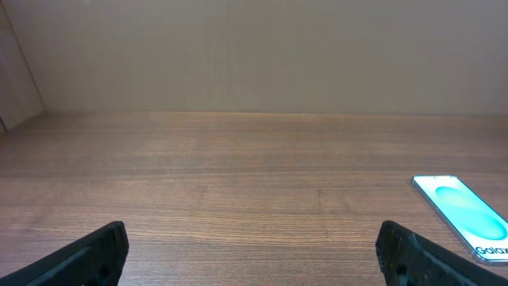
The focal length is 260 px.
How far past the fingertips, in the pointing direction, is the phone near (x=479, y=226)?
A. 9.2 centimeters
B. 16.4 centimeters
B. 16.4 centimeters
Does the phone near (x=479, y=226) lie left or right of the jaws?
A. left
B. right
B. right
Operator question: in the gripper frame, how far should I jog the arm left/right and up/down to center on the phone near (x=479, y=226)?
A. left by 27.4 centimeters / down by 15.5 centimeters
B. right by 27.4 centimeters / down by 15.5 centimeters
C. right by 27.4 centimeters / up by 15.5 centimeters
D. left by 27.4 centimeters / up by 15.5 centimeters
B. right by 27.4 centimeters / down by 15.5 centimeters
